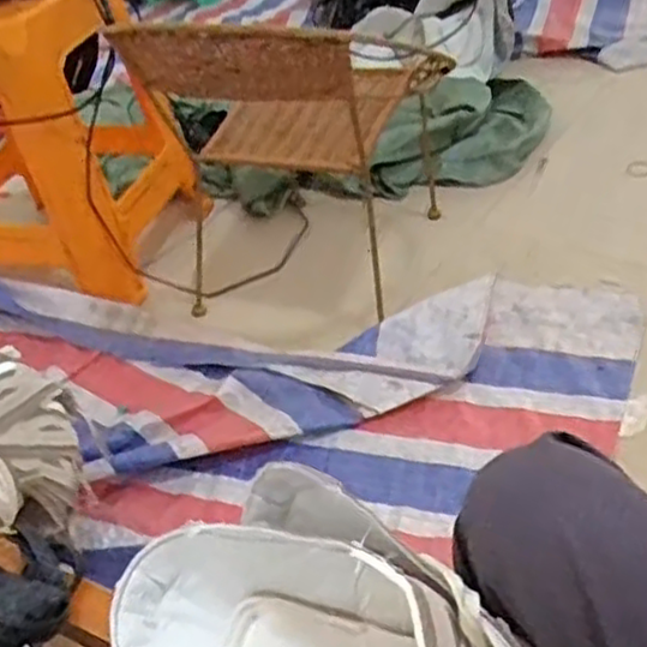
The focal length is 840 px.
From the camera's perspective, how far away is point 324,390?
3.853 ft

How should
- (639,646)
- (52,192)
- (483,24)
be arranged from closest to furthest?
(639,646)
(52,192)
(483,24)

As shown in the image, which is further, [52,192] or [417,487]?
[52,192]

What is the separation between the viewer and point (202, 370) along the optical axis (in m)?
1.240

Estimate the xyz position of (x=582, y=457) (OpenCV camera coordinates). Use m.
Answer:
(0.142, 0.074, 0.450)

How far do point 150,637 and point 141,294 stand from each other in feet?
3.008

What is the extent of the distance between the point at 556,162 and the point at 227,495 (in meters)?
0.911

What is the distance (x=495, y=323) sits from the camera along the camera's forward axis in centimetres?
125.4

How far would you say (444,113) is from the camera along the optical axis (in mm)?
1567

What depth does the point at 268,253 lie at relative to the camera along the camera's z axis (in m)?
1.649

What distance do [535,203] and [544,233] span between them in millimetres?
59

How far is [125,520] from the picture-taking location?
1.050 m

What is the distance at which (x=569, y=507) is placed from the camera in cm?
42.3

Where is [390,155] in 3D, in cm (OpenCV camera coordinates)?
(11.8, -29.2, 146.8)

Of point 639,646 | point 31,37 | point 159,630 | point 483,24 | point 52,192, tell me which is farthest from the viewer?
point 483,24

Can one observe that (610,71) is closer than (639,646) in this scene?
No

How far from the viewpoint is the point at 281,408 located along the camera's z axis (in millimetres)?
1188

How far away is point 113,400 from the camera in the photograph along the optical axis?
4.121 feet

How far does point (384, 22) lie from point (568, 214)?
0.541m

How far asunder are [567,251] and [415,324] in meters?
0.371

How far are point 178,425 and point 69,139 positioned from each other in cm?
44.5

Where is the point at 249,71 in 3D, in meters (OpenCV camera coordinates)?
(-0.085, -0.288, 0.977)

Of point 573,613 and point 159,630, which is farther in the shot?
point 159,630
